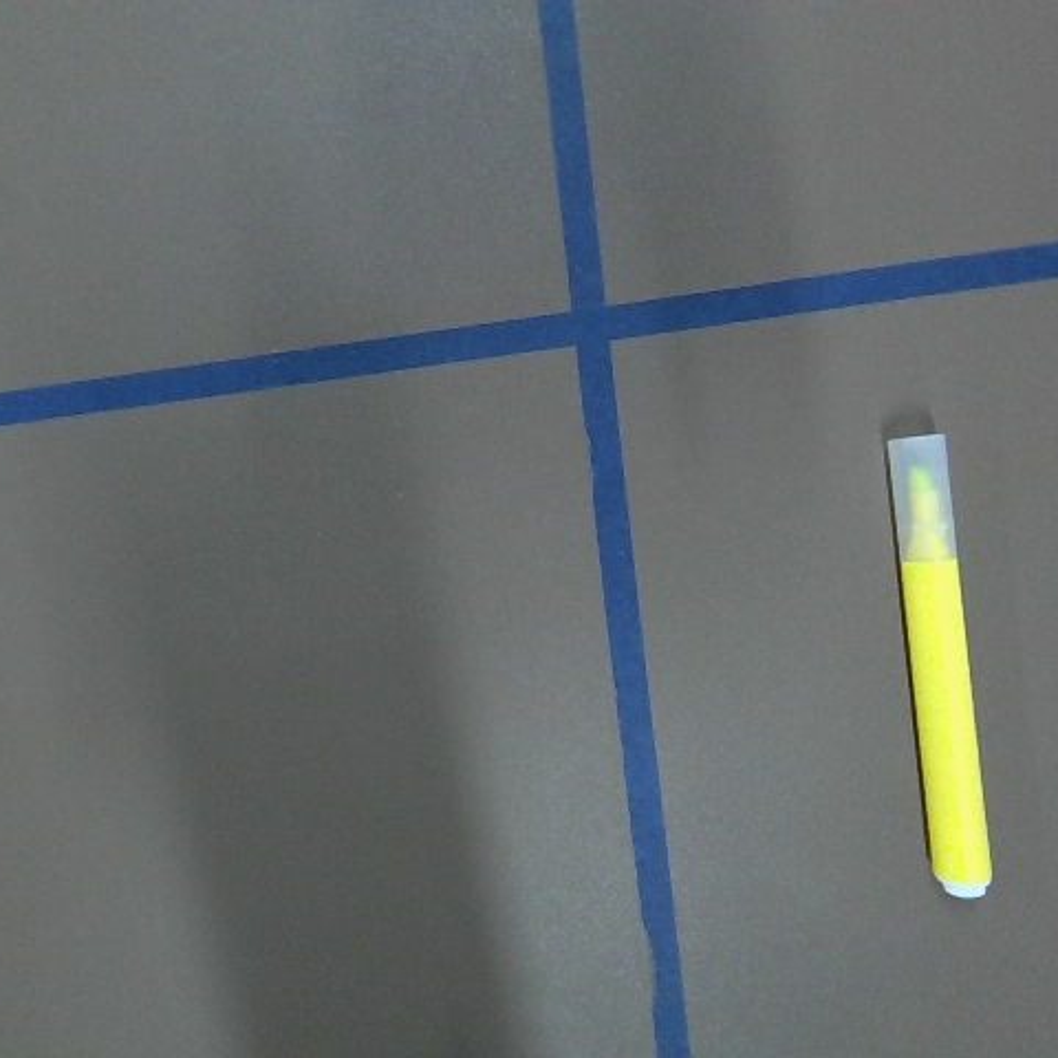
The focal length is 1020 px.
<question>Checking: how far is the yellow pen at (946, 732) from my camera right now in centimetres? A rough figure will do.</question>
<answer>Roughly 29 cm.</answer>
